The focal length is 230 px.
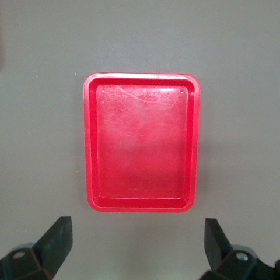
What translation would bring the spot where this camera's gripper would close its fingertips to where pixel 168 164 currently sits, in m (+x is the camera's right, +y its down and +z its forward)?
(0.071, 0.000, 0.398)

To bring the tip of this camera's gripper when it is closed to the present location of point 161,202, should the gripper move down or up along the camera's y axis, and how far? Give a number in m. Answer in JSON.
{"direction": "down", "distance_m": 0.098}

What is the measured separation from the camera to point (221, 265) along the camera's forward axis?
0.326 ft

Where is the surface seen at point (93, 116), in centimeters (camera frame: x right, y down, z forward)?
(-10.8, -5.4, 54.0)

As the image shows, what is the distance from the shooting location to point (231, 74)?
521 mm

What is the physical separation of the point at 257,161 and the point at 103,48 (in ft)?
1.526

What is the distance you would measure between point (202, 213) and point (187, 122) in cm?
24.4

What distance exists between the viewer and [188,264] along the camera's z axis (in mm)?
607

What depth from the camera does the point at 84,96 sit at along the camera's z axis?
519 mm

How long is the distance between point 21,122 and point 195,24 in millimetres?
474

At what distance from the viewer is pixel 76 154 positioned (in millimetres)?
573

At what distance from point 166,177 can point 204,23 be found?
0.376m

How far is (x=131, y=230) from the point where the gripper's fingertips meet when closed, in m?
0.471

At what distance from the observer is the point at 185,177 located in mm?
560

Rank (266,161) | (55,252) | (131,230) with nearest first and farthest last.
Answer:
(55,252)
(266,161)
(131,230)

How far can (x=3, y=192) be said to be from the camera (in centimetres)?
60.0

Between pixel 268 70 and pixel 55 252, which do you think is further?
pixel 268 70

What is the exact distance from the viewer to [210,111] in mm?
537

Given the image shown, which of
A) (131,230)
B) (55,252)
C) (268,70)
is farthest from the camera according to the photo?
(131,230)

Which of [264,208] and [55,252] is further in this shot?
[264,208]

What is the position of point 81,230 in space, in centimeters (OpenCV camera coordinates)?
(-15.5, 24.0, 60.6)

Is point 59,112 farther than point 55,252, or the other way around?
point 59,112

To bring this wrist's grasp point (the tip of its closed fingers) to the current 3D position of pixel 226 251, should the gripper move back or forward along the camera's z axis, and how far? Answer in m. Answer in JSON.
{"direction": "back", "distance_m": 0.053}

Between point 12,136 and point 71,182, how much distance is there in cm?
18.3

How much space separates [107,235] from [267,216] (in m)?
0.428

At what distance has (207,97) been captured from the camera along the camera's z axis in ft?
1.746

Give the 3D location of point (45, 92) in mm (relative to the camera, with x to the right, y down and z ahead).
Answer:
(-225, -113, 552)
